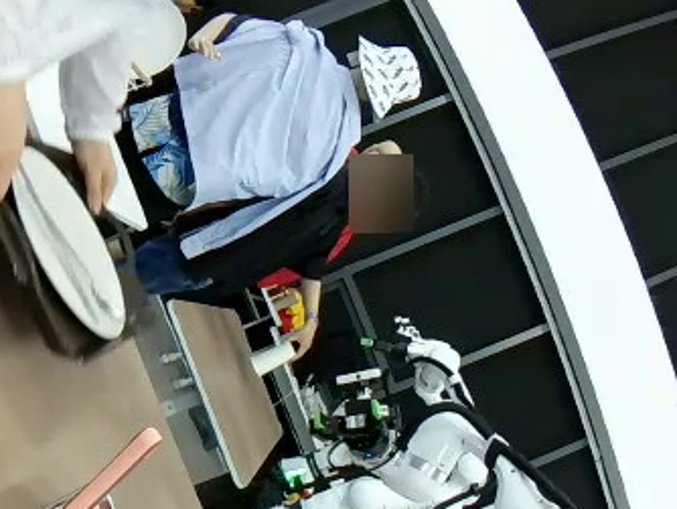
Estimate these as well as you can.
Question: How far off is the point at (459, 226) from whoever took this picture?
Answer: Seen from the camera, the point at (459, 226) lies at a depth of 444.1 centimetres.

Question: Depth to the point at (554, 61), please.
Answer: The distance between the lens and the point at (554, 61) is 430.6 centimetres.

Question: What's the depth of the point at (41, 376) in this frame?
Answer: The distance between the lens and the point at (41, 376) is 77.2 centimetres.

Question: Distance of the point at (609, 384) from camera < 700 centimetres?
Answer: Yes.

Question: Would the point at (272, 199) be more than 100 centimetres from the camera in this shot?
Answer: Yes.

